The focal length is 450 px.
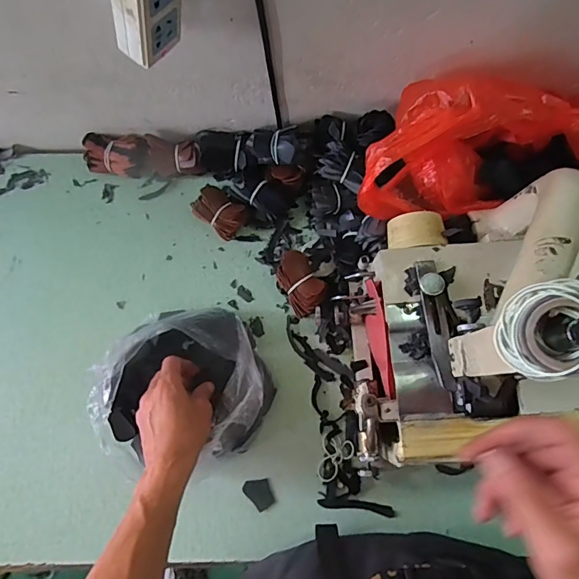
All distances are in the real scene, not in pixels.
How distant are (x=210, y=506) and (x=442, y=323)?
1.160 ft

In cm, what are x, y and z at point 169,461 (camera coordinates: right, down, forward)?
(-11.4, 16.3, 43.1)

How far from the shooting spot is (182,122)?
612 mm

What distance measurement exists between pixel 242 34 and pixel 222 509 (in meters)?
0.54

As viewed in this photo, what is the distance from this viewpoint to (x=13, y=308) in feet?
2.02

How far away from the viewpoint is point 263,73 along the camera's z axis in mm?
514

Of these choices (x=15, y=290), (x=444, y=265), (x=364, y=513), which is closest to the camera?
(x=444, y=265)

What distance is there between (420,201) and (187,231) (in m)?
0.32

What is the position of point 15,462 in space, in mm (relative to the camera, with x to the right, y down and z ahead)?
(-339, 214, 566)

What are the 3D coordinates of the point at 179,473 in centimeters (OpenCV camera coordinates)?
(-10.6, 17.7, 43.5)

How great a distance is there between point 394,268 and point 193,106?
33.6 cm

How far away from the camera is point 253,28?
1.466 feet

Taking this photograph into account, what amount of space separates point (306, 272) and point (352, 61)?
25.2cm

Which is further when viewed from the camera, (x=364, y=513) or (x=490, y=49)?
(x=364, y=513)

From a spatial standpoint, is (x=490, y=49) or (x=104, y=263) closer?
(x=490, y=49)

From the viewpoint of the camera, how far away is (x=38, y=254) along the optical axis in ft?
2.08

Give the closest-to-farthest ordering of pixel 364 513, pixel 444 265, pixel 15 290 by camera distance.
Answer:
pixel 444 265 < pixel 364 513 < pixel 15 290

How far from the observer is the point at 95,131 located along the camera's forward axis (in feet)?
2.03

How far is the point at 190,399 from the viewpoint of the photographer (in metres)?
0.49

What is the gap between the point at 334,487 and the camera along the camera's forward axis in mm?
550

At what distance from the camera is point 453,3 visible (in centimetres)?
41.0

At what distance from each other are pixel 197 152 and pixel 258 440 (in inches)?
15.33
